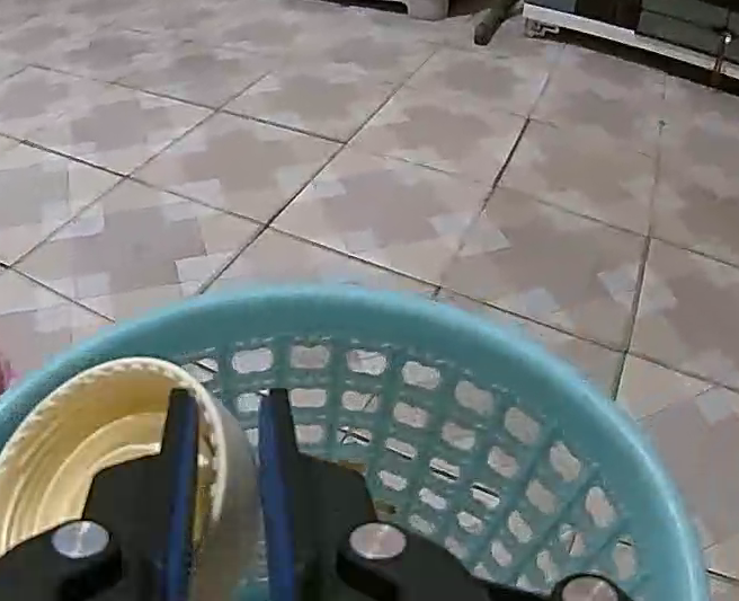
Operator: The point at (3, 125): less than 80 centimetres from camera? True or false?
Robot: false
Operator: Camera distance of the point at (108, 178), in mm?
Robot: 1201
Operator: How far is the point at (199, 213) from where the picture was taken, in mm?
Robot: 1139
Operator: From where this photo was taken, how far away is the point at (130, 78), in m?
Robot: 1.521
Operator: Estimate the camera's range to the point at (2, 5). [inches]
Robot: 76.8
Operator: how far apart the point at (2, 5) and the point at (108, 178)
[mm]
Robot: 1302
